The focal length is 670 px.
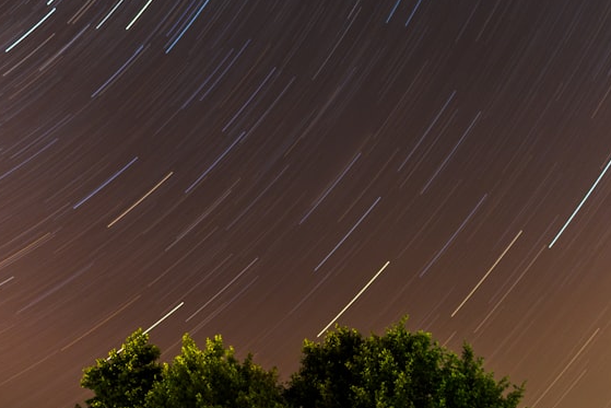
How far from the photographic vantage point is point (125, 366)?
960 inches

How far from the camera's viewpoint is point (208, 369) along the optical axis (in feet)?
65.7

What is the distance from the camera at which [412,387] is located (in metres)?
18.7

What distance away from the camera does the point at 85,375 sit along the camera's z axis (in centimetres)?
2433

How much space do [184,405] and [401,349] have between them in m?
6.51

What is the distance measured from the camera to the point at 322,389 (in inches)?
796

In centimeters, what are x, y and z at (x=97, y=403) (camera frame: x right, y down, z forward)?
(-727, 701, 2395)

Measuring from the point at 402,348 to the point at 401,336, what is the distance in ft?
1.25

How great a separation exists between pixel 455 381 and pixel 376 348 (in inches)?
98.1

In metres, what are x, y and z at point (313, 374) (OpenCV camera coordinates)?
(0.22, 5.39, 21.54)

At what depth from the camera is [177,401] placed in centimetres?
1992

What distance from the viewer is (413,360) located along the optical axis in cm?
1910

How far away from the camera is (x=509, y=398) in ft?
62.8

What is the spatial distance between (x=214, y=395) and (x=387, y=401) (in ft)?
16.4

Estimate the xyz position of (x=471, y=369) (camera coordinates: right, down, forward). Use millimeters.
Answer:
(4588, 4625, 19227)

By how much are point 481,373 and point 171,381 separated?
29.3 ft

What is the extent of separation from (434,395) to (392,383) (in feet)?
3.81

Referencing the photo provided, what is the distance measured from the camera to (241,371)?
66.6ft
